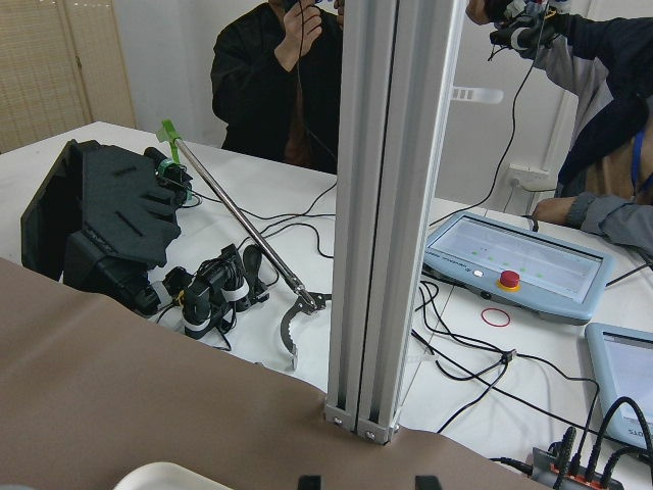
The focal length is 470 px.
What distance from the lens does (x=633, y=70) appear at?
40.74 inches

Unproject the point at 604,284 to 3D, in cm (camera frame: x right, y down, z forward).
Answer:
(45.3, 6.7, 77.1)

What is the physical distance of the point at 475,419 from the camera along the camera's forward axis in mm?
586

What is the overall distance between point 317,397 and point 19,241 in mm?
716

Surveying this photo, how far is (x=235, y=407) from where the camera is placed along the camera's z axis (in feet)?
1.517

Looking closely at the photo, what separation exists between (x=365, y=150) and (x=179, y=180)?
73.6 centimetres

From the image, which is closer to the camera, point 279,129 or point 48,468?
point 48,468

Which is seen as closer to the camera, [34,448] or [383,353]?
[383,353]

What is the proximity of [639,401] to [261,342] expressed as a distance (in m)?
0.497

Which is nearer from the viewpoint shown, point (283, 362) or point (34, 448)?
point (34, 448)

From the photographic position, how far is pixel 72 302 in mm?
588

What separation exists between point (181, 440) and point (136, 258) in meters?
0.331

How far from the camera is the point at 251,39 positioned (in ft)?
4.185

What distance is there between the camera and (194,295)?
60.5 cm

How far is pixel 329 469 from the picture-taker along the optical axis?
41.0cm

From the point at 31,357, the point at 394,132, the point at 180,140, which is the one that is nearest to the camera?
the point at 394,132

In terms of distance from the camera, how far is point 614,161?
108.2cm

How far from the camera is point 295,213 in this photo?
1019 millimetres

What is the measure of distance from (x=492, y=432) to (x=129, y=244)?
1.814 ft

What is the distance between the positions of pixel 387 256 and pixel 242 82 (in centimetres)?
106.6

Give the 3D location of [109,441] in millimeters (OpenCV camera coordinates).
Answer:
(-199, 181, 430)

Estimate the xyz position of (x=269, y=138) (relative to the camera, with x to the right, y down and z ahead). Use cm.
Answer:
(-16.6, -30.2, 135.5)

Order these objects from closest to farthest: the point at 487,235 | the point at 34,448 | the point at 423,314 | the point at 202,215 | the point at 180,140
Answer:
the point at 34,448, the point at 423,314, the point at 487,235, the point at 202,215, the point at 180,140
